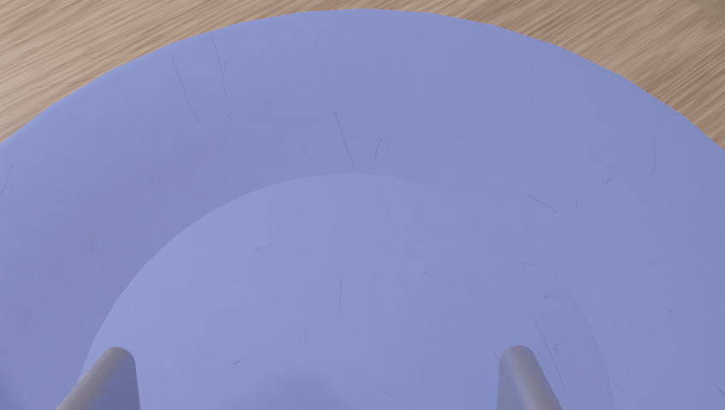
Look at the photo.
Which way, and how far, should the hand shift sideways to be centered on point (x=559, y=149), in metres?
0.062 m to the right.

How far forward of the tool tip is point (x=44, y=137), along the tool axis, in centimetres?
6.3 cm from the fingertips.

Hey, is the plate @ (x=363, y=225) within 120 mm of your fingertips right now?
Yes

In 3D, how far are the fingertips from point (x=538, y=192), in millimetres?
I'd put it at 85 mm.

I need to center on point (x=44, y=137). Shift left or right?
left

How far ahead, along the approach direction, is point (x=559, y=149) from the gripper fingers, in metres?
It's 0.062 m.

